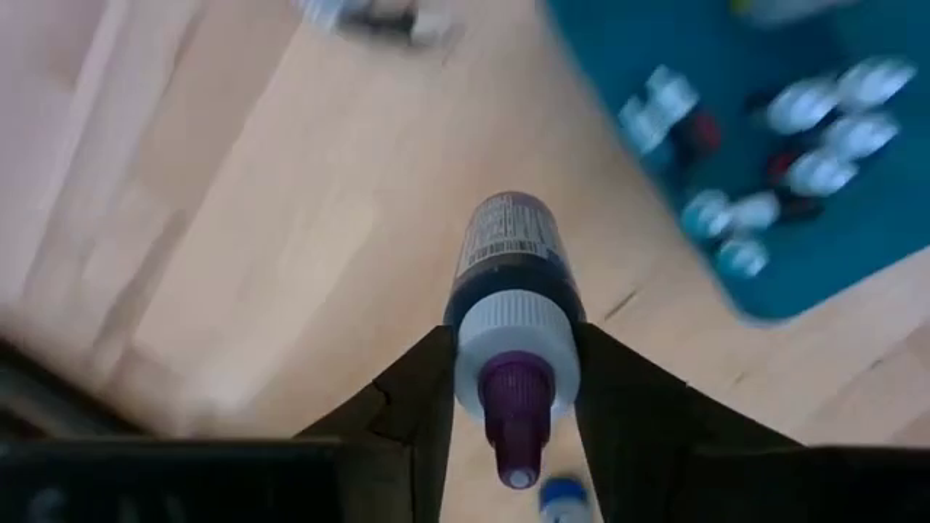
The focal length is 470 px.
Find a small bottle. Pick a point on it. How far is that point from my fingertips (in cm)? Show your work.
Where the fingertips would meet: at (513, 349), depth ≈ 11.0 cm
Small bottle: at (876, 79), depth ≈ 18.9 cm
Ahead = object depth − fingertip depth = 18.9 − 11.0 = 7.9 cm
Right of the fingertips ≈ 15.5 cm
Down from the fingertips ≈ -9.5 cm
Total distance = √(ahead² + right² + down²) = √(7.9² + 15.5² + (-9.5)²) = 19.8 cm
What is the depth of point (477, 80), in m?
0.252
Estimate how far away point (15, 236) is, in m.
0.312
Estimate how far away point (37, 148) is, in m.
0.291
